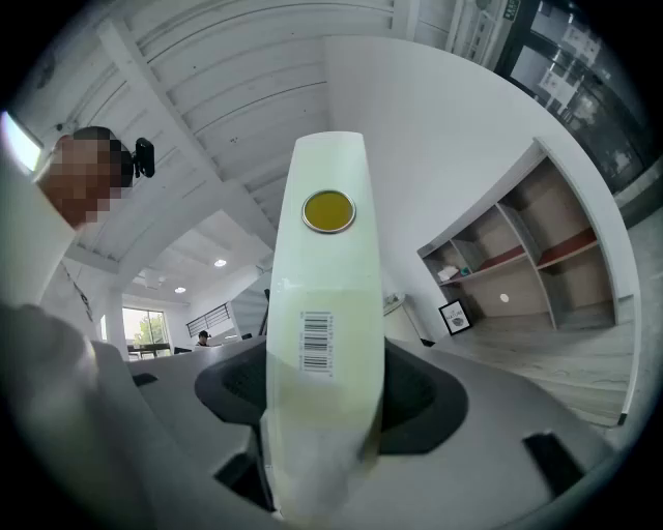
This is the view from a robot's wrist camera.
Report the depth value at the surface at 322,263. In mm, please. 85 millimeters
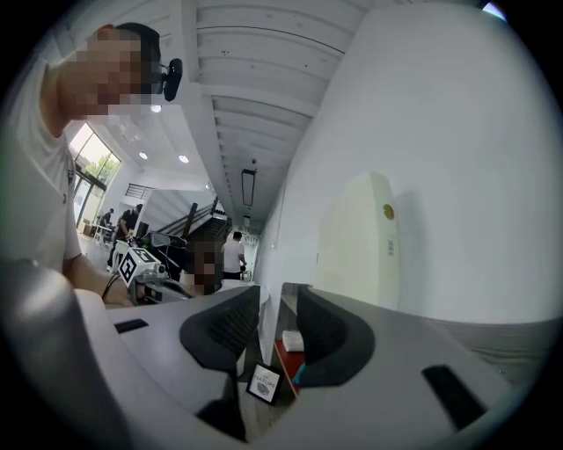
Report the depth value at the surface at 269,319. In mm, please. 1153 millimeters
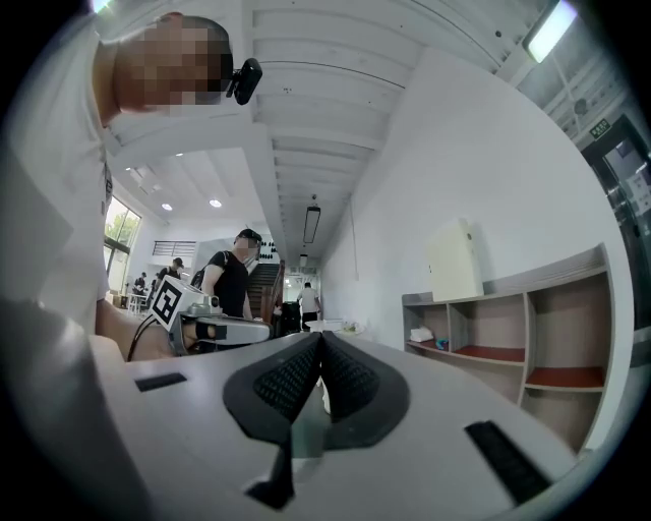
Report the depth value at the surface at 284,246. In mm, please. 4040 millimeters
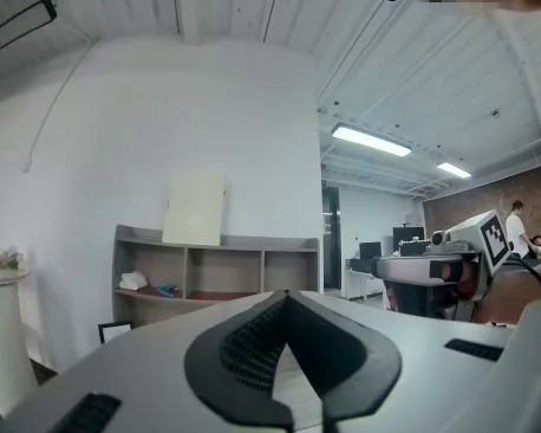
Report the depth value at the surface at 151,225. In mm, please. 790 millimeters
